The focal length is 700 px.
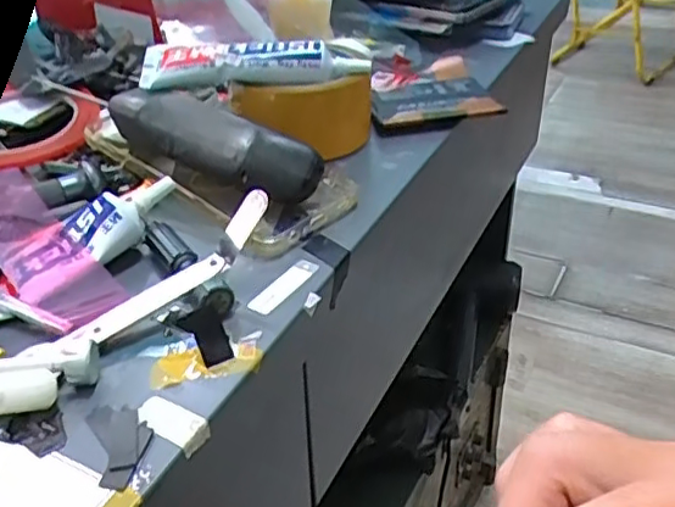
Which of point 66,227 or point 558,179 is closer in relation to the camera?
point 66,227

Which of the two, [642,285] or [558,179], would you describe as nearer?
[642,285]

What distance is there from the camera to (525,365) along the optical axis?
4.463ft

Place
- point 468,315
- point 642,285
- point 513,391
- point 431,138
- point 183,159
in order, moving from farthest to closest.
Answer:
1. point 642,285
2. point 513,391
3. point 468,315
4. point 431,138
5. point 183,159

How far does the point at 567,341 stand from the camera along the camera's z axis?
140.2cm

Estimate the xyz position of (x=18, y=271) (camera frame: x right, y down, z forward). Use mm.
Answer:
(-155, 9, 339)

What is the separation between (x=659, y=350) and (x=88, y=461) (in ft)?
4.374

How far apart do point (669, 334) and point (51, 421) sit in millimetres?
1375

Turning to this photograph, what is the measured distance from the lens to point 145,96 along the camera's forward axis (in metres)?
0.424

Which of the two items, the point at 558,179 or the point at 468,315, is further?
the point at 558,179

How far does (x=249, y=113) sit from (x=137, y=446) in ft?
0.831

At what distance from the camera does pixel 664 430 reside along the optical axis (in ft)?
4.047

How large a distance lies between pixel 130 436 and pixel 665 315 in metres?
1.406

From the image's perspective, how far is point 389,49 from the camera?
63.0 cm

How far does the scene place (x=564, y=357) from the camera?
1.352m

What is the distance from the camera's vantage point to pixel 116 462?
253mm

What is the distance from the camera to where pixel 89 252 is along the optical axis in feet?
1.126

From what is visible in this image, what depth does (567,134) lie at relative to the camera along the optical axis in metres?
2.407

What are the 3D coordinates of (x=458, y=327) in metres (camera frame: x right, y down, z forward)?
(0.155, 0.094, 0.890)

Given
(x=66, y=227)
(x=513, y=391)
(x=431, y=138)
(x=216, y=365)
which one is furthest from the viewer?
(x=513, y=391)

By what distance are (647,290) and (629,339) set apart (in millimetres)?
175

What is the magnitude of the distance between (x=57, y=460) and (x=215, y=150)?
19.7cm

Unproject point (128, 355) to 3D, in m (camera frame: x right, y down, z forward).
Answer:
(-0.092, 0.045, 0.305)
